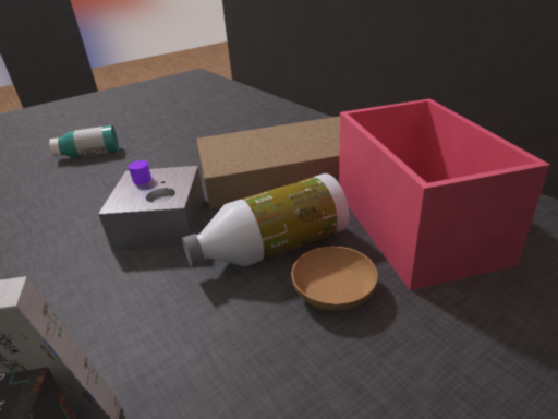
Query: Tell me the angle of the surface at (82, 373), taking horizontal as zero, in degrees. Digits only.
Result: 90
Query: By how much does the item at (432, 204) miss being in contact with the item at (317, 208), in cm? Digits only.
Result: 3
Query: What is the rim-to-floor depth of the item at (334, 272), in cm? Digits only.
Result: 2
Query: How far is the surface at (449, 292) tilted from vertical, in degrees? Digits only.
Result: 90
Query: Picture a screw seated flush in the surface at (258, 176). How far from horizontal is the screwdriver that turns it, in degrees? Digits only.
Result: 1
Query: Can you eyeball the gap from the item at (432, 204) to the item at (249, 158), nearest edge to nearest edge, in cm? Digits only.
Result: 2
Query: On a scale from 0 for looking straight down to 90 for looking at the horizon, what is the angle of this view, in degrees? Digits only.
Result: 57
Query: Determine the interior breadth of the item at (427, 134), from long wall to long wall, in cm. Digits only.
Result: 11
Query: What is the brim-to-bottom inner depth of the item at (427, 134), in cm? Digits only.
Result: 11
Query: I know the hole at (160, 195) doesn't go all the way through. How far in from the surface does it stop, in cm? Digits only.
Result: 1
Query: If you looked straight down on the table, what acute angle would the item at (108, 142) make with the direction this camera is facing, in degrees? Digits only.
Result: 79
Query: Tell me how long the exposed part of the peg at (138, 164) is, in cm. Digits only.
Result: 2
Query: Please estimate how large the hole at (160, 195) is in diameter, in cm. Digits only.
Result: 3
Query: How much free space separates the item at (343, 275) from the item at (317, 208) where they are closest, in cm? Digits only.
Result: 2
